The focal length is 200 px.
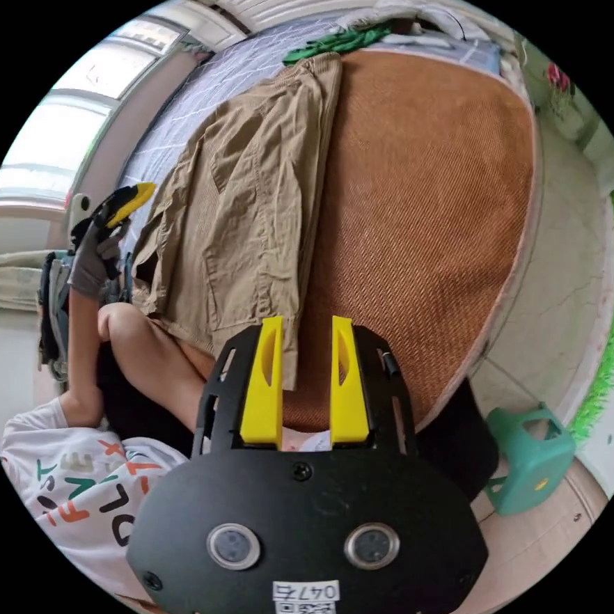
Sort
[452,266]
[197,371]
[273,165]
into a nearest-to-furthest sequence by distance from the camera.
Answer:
[452,266] < [273,165] < [197,371]

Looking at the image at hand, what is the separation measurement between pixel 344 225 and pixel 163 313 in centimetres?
57.0

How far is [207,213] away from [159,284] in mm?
260

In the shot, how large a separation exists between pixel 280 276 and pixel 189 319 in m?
0.32

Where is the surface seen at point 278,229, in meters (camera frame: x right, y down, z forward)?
(-0.049, -0.134, 0.323)

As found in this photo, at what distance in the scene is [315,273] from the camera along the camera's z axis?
0.34 meters

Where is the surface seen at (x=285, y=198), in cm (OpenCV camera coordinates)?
(-3.9, -19.3, 32.0)

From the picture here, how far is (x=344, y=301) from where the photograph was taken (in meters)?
0.31

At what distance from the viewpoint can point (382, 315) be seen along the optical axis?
0.28m

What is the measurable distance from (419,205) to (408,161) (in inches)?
3.83

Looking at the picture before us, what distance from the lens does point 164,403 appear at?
38.6cm

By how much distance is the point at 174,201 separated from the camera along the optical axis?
20.01 inches

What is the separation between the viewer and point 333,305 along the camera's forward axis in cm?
31.8

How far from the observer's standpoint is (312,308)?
0.33 meters

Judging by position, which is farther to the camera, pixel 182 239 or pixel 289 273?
pixel 182 239

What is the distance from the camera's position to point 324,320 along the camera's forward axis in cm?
32.2

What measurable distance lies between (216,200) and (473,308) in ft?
1.94

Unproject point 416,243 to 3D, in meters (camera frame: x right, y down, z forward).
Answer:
(0.166, -0.101, 0.265)

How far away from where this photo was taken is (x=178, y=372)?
43.6cm

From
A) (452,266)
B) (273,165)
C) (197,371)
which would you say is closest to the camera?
(452,266)

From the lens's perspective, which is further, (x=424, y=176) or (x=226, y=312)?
(x=226, y=312)

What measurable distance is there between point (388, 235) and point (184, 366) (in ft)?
1.85

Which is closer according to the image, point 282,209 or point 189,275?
point 282,209
